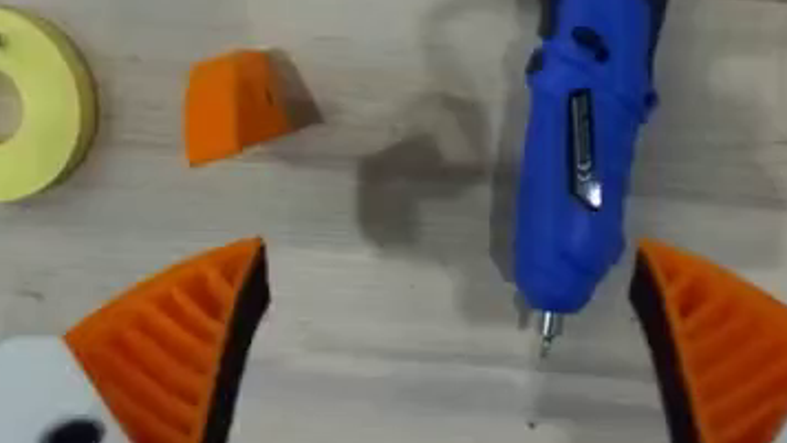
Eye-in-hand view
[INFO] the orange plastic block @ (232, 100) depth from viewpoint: 30.3 centimeters
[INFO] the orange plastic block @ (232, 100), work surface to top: 8.7 centimeters
